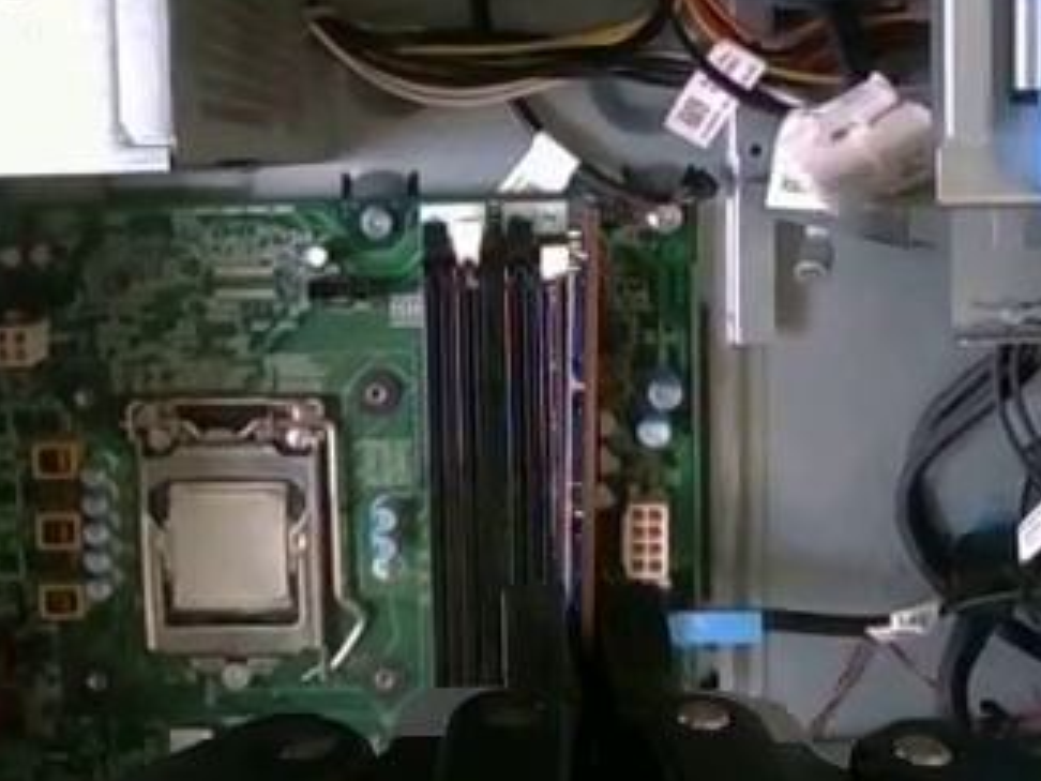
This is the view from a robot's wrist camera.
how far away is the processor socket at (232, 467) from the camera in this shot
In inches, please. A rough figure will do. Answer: ~13 in
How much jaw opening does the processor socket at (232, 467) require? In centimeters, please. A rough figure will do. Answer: ~5 cm
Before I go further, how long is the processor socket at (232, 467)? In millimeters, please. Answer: ~67 mm
